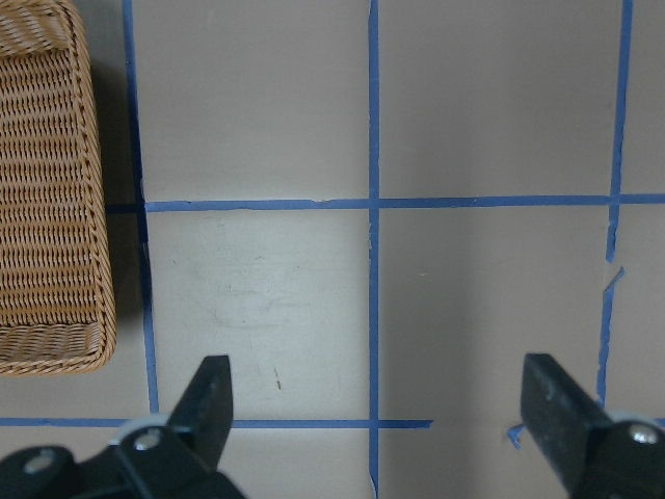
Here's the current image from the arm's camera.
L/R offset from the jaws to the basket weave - 305 millimeters left.
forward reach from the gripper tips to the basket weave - 315 millimeters.
